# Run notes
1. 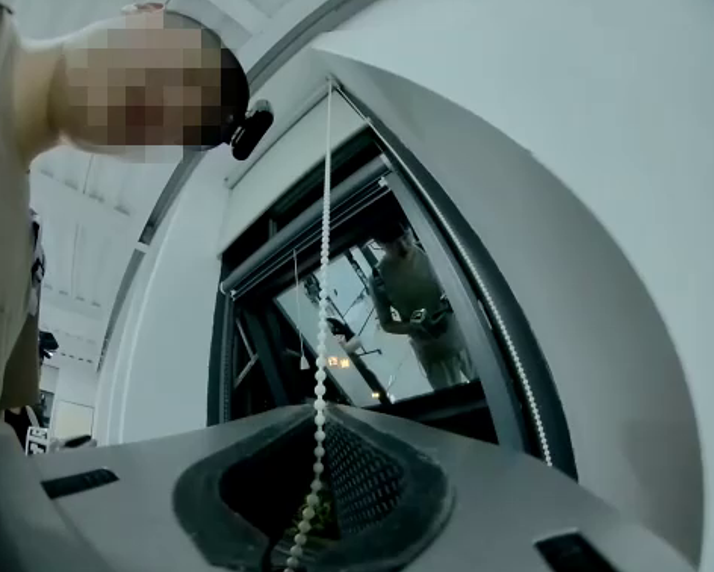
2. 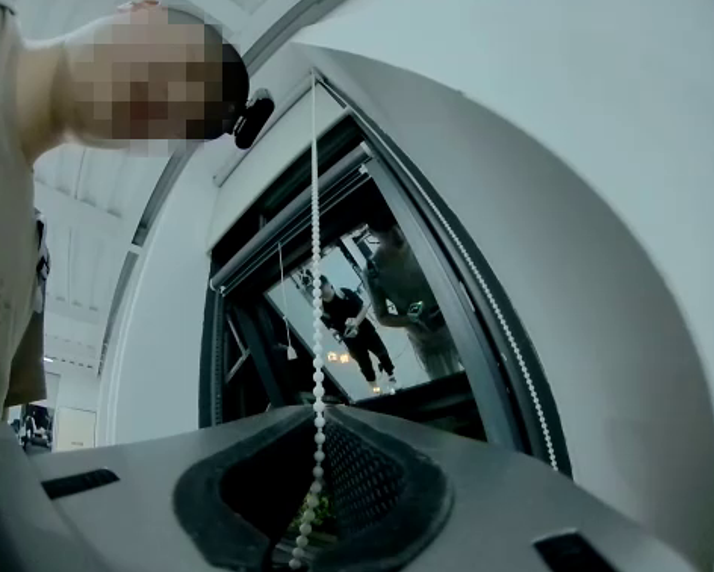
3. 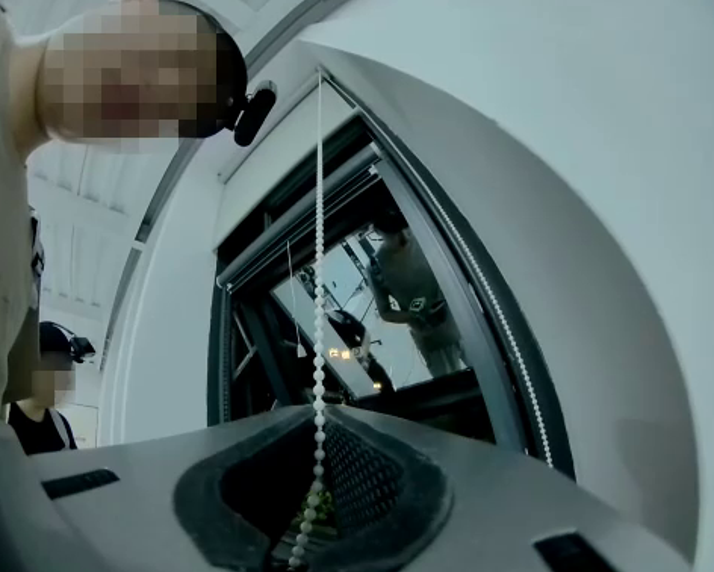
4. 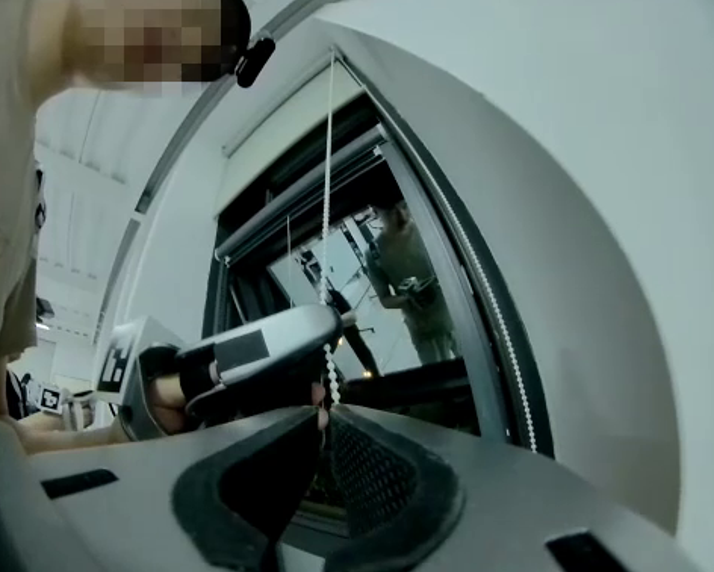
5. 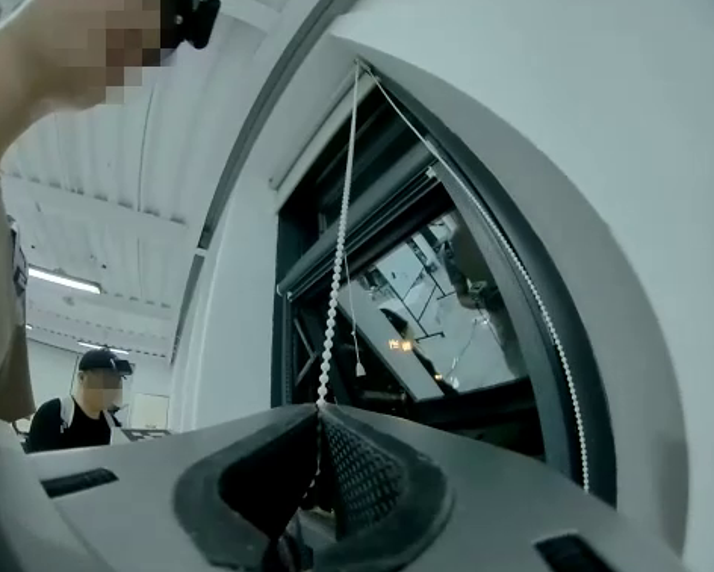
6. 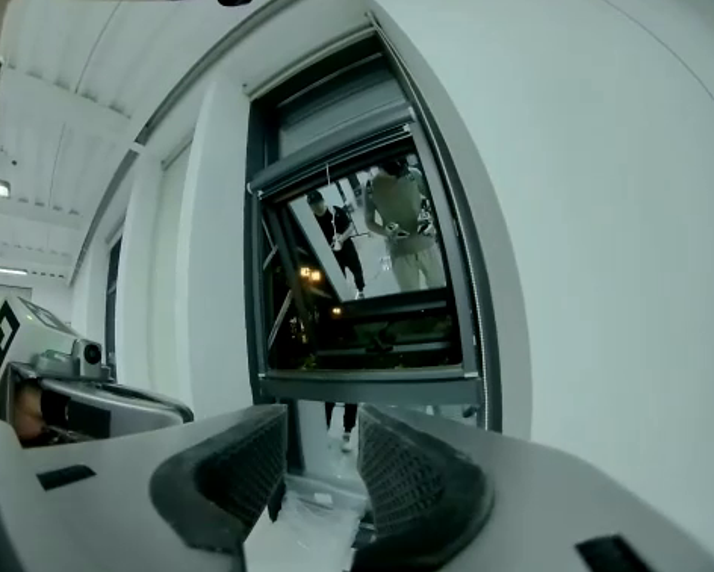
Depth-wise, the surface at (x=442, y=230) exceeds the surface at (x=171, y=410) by 50.0 cm.
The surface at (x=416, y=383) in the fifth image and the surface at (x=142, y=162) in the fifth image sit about 224.2 cm from each other.
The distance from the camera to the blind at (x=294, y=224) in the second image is 60.7 cm.
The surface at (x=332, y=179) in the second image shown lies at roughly 55.2 cm from the camera.
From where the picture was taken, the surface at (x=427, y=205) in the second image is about 35.5 cm away.
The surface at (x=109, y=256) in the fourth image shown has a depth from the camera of 157.0 cm.
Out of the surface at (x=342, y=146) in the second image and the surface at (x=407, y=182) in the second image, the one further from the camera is the surface at (x=342, y=146) in the second image.
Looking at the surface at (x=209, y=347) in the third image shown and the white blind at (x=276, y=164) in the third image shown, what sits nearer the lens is the surface at (x=209, y=347) in the third image shown.
